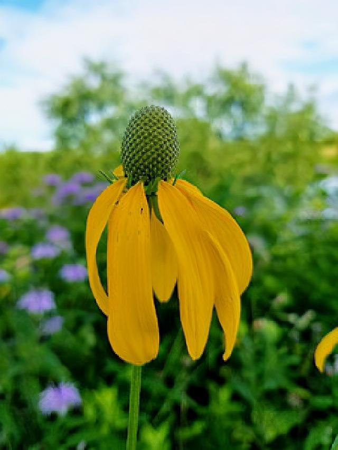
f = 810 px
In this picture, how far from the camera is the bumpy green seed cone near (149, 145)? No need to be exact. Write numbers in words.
twenty-one centimetres
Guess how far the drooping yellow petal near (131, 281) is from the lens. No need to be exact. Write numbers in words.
nineteen centimetres
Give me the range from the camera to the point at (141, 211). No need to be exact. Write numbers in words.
twenty centimetres
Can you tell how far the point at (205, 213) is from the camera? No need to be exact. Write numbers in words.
twenty-one centimetres
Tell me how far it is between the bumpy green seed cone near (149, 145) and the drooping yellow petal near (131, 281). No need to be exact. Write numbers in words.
four centimetres
